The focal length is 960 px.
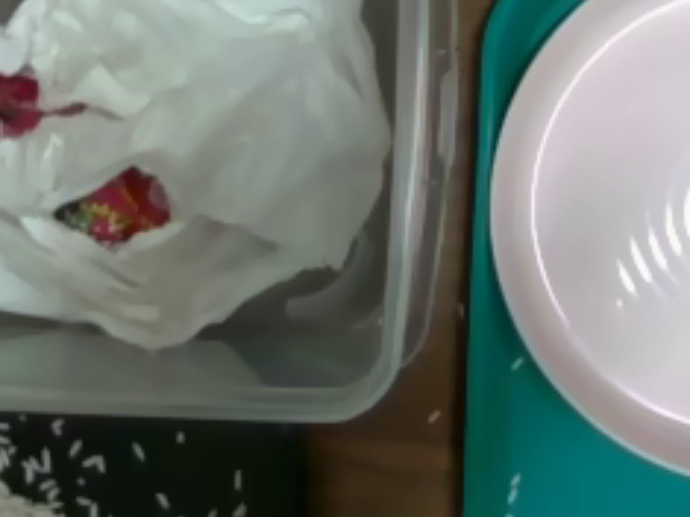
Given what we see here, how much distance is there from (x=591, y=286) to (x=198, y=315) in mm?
134

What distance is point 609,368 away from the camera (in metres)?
0.33

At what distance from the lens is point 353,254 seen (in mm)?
339

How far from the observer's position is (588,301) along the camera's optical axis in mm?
329

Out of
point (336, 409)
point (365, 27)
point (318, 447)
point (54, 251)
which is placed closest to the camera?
point (336, 409)

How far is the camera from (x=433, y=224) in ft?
1.11

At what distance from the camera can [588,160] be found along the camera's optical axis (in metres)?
0.33

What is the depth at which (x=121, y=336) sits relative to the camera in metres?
0.30

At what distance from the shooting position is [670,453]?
0.32 m

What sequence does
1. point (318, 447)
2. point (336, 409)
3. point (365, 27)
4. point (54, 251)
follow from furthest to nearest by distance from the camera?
point (318, 447) > point (365, 27) > point (54, 251) > point (336, 409)

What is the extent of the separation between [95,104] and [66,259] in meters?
0.05

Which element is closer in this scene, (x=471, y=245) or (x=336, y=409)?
(x=336, y=409)

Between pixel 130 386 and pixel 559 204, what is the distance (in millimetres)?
154

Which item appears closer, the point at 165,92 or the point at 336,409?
the point at 336,409

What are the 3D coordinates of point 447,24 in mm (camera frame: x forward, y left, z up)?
(333, -37, 83)

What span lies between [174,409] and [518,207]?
13.4 centimetres

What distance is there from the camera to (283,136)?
315 millimetres

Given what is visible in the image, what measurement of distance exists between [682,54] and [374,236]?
0.409 feet

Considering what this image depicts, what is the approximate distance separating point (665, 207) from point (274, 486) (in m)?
0.17

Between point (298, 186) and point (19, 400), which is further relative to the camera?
point (298, 186)

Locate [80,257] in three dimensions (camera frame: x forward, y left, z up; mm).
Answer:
(301, 81, 1)

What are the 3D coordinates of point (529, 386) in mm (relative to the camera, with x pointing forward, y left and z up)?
(341, -67, -45)

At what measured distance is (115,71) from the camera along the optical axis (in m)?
0.32
